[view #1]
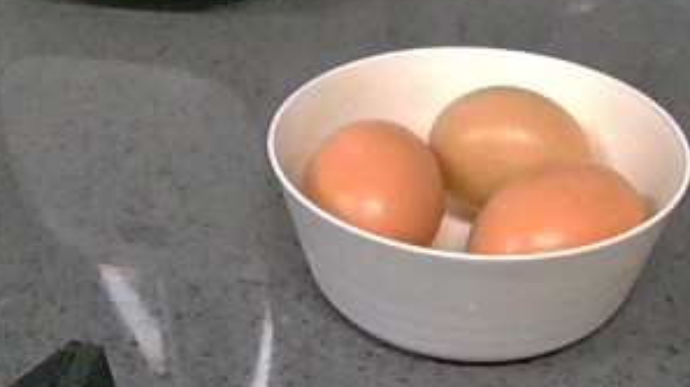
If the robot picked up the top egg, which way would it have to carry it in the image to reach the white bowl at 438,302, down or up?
down
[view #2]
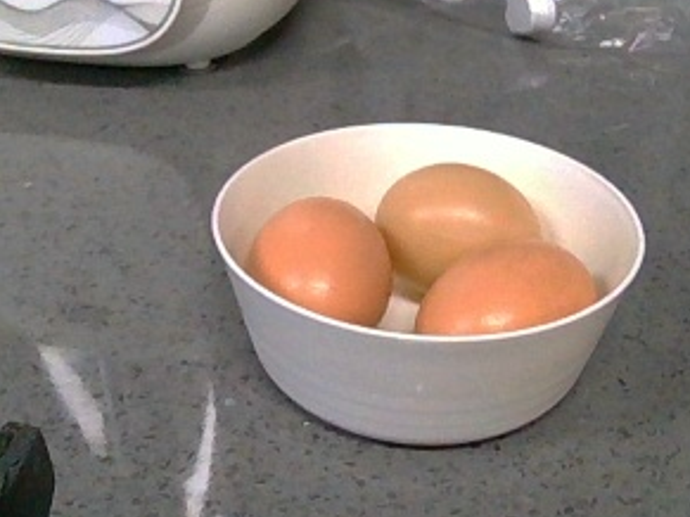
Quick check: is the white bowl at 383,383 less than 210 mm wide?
Yes
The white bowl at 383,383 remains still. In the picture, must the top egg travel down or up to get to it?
down
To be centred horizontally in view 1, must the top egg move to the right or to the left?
left
